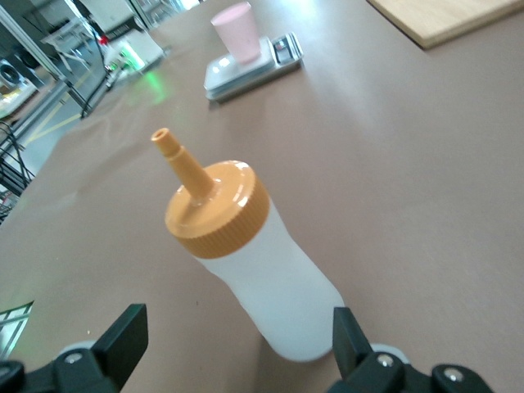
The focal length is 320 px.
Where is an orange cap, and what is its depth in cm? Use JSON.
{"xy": [217, 212], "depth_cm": 14.3}
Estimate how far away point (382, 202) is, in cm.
30.7
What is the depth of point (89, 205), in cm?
56.6
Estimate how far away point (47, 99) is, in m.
1.669
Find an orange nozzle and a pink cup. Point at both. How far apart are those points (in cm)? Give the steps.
Orange nozzle: pixel (199, 183), depth ≈ 15.0 cm
Pink cup: pixel (235, 26), depth ≈ 55.8 cm
Offset across the image ≈ 29.8 cm
Depth offset = 55.8 - 15.0 = 40.8 cm
Total distance = √(offset across the image² + depth offset²) = √(29.8² + 40.8²) = 50.5 cm
